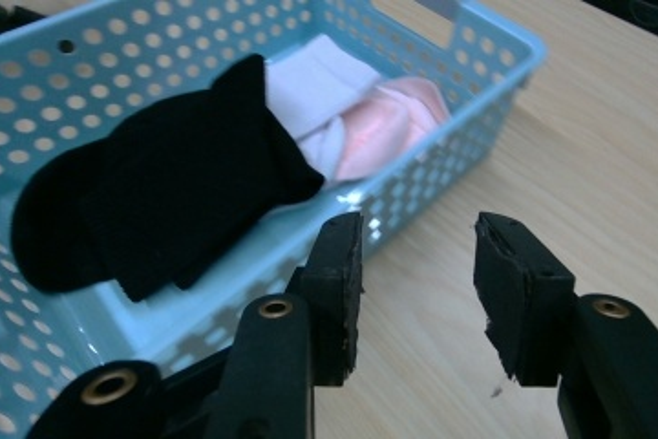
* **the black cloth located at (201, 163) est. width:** 15.7 cm.
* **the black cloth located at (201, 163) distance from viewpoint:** 23.4 cm.
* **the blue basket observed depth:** 24.9 cm.
